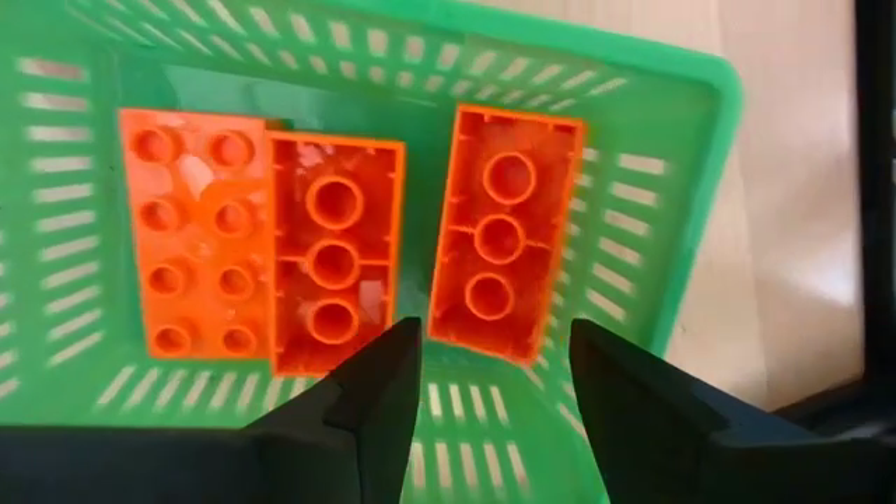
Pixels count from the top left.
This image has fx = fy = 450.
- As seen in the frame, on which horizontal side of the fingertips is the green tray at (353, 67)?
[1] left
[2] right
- [1]
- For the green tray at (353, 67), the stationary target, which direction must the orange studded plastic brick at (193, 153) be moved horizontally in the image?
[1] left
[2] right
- [2]
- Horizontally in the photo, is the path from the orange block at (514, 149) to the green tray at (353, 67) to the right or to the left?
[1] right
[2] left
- [2]
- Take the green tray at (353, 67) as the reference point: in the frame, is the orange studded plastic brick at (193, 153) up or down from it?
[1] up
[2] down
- [2]
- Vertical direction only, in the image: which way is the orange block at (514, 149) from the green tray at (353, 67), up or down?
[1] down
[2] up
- [1]
